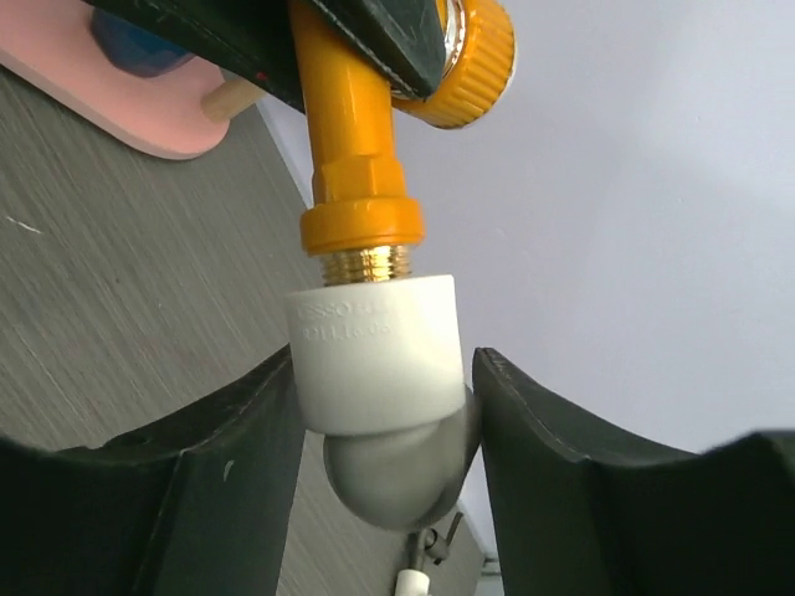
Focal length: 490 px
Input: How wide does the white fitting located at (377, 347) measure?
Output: 3.7 cm.
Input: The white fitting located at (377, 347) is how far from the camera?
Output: 9.8 cm.
